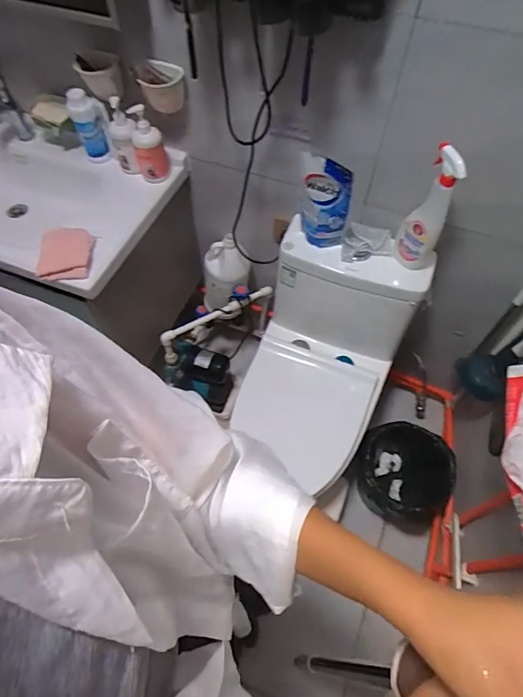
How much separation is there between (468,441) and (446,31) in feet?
3.962

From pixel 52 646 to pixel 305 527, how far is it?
0.173 m

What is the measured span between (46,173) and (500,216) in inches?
47.36

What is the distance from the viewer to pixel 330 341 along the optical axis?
4.214 ft

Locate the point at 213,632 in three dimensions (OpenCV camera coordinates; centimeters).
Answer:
(-4.2, 25.1, 36.8)

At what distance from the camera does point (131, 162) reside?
1066 mm

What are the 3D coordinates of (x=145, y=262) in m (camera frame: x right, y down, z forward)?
(-0.405, -0.299, 1.449)

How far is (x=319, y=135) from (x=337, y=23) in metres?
0.255

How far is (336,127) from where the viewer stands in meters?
0.933

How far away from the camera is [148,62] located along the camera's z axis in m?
0.924

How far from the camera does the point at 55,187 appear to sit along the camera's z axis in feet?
3.928

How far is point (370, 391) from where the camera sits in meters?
1.189

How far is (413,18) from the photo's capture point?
0.732m

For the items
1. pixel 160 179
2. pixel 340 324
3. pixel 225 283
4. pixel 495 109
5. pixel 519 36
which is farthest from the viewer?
pixel 225 283

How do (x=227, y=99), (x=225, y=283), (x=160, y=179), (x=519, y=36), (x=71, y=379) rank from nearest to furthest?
(x=71, y=379)
(x=519, y=36)
(x=227, y=99)
(x=160, y=179)
(x=225, y=283)

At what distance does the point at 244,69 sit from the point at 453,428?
1294mm

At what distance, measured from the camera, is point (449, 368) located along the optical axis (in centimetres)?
147.6

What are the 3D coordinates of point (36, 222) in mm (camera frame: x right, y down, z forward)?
(-672, -376, 1246)

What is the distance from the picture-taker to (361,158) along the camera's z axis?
97.7 cm

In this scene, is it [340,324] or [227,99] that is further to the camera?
[340,324]

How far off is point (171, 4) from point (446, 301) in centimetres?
99.7

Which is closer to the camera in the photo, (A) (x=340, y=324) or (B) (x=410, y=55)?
(B) (x=410, y=55)

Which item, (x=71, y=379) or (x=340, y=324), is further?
(x=340, y=324)
